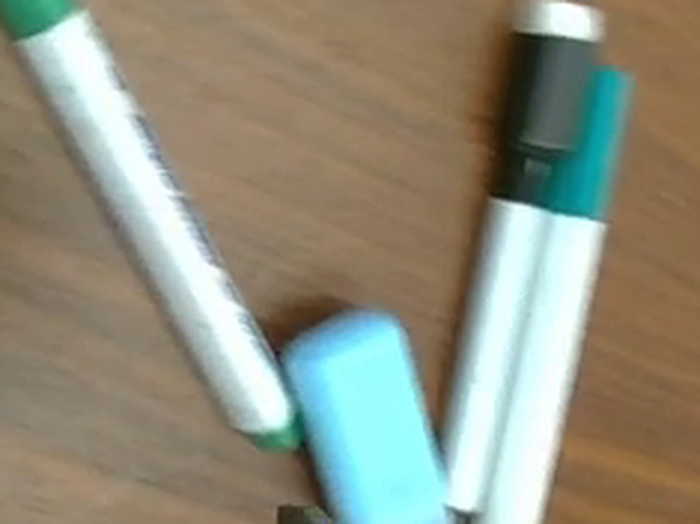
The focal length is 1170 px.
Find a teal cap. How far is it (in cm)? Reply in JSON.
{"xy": [588, 171], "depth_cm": 23.6}
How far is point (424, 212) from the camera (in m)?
0.237
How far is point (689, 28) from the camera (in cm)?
24.8
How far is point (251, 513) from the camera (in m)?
0.241
